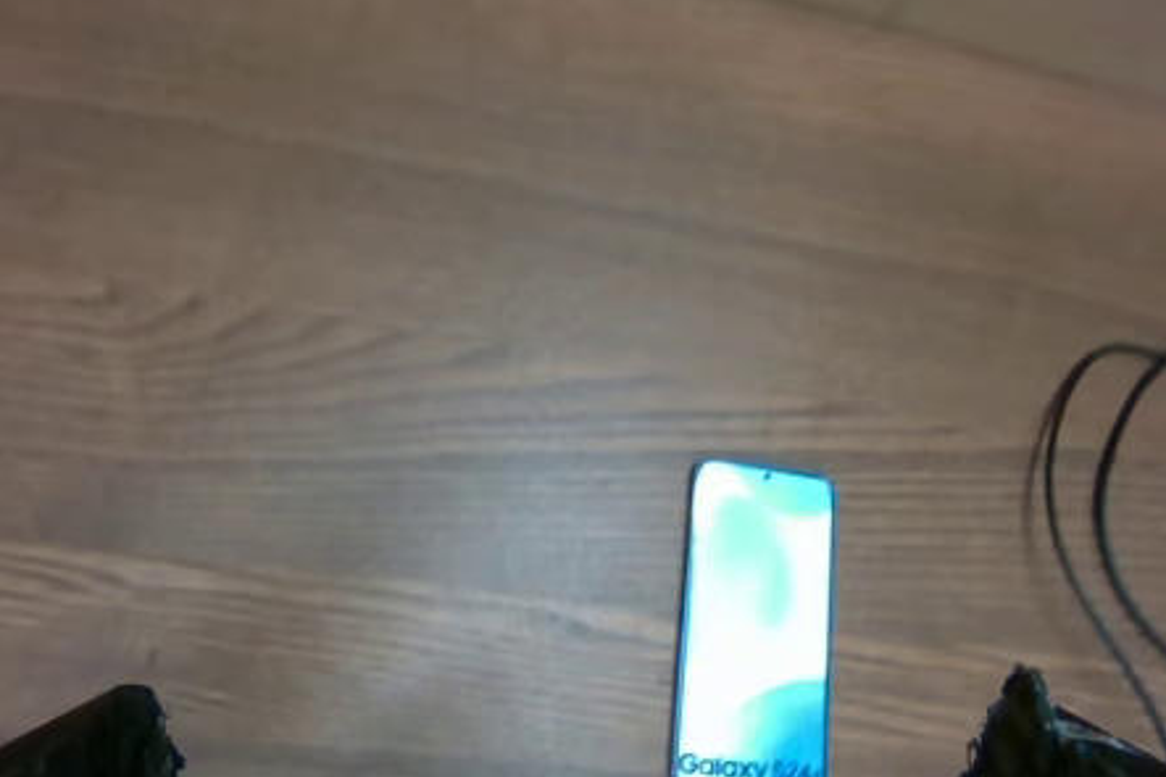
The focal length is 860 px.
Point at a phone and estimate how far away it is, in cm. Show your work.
Position in the image: (754, 665)
Edges: (681, 628), (829, 637)
Size in pixels = √((829 − 681)² + (637 − 628)²) = 148 px
Actual size ≈ 7.5 cm
Distance from the camera = focal length × actual size ÷ size in pixels = 860 × 7.5 ÷ 148 = 43.6 cm
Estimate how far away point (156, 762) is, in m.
0.094
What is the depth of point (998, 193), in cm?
52.8
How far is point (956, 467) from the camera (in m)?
0.471
